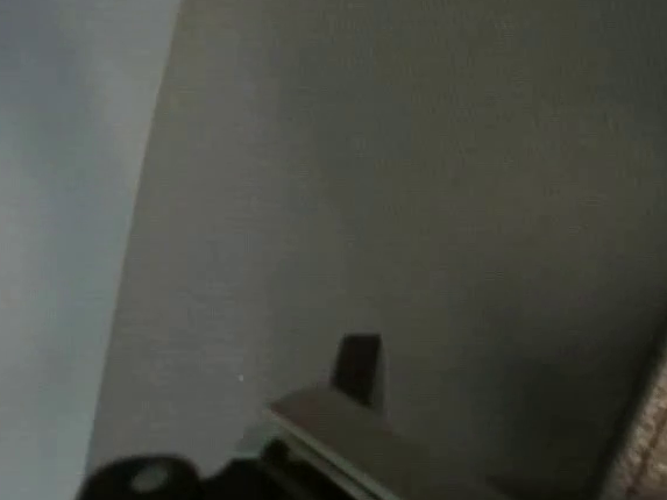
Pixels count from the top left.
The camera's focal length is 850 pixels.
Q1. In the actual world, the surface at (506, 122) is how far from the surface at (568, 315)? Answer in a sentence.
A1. The direct distance between the surface at (506, 122) and the surface at (568, 315) works out to 5.4 centimetres.

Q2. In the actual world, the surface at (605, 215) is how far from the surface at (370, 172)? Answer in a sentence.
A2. The direct distance between the surface at (605, 215) and the surface at (370, 172) works out to 6.4 centimetres.

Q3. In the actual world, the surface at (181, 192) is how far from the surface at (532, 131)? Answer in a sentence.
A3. The direct distance between the surface at (181, 192) and the surface at (532, 131) works out to 10.5 centimetres.

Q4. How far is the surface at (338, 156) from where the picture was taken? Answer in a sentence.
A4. From the lens, the surface at (338, 156) is about 23.4 centimetres away.

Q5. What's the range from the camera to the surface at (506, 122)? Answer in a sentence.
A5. The distance from the camera to the surface at (506, 122) is 21.4 centimetres.

